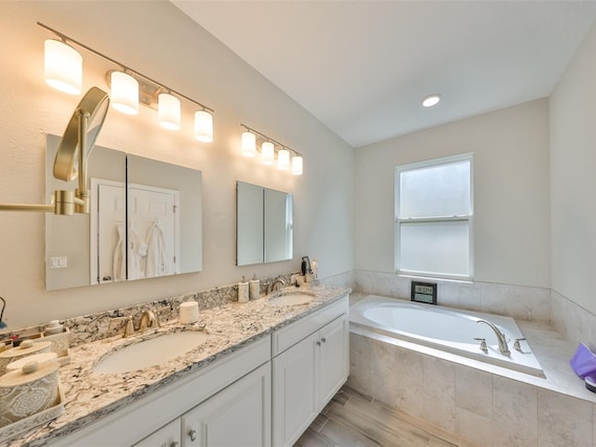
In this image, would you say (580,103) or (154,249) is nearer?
(154,249)

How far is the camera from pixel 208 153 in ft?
4.86

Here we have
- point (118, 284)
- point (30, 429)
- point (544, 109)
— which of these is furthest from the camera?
point (544, 109)

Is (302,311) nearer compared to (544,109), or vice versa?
(302,311)

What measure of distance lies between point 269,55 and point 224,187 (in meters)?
1.01

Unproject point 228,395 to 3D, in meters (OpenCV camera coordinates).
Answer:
(-0.29, 0.72, 0.97)

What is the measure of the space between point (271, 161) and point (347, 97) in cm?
98

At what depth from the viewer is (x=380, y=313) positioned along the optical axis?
2.52m

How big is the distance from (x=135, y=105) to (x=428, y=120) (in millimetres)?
2617

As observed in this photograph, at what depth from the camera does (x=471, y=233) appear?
2.38 meters

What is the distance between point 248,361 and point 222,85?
1.67 m

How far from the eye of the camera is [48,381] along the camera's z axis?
0.62 meters

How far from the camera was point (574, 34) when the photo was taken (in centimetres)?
136

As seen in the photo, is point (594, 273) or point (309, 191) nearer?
point (594, 273)

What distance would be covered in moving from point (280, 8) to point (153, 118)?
3.11 ft

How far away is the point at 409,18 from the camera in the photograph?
132 cm

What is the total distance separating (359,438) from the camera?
150 cm

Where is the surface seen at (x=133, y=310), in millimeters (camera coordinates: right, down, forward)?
(-781, 416, 1140)

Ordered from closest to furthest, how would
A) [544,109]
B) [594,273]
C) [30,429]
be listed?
[30,429] → [594,273] → [544,109]

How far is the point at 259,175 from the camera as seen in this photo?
184cm

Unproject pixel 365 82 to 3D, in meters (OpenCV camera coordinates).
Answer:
(0.57, -1.18, 1.87)

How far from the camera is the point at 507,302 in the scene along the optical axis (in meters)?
2.17

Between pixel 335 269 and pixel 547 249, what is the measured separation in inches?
80.1
